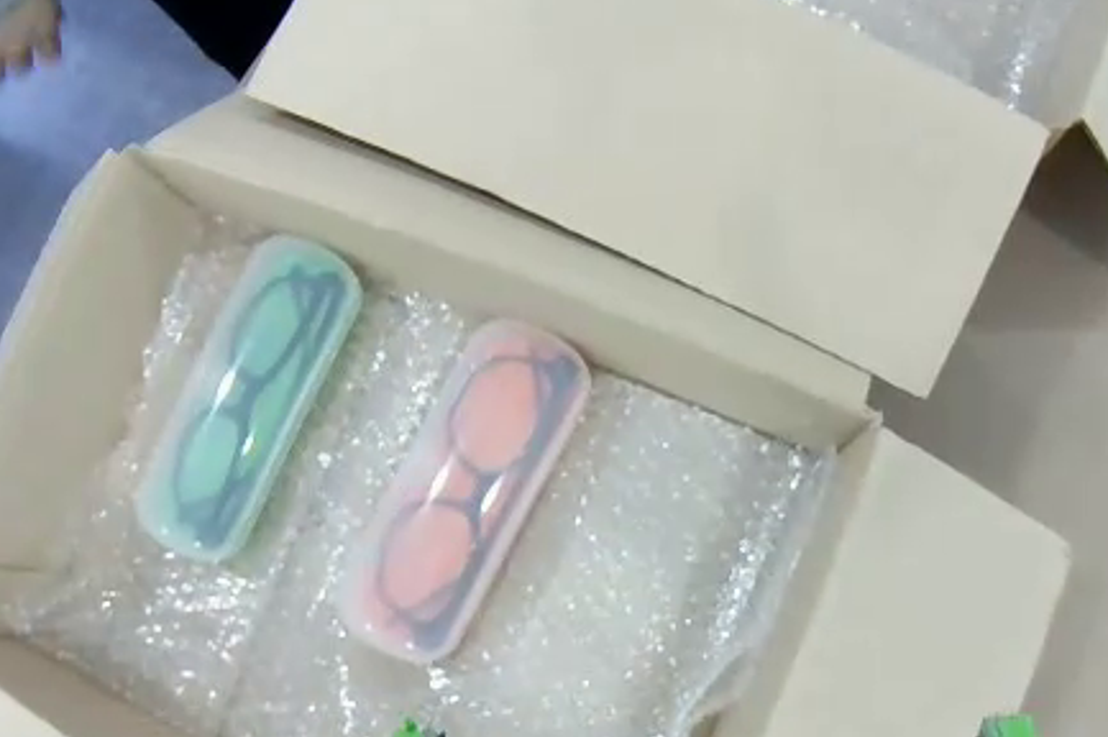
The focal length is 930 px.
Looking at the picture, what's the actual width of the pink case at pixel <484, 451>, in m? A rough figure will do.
0.06 m
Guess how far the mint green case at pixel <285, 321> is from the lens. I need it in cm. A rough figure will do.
43 cm
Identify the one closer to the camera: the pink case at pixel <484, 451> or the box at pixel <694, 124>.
the box
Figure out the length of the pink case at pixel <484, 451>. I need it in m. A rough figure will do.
0.17 m
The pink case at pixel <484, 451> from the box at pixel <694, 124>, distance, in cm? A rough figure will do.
18 cm
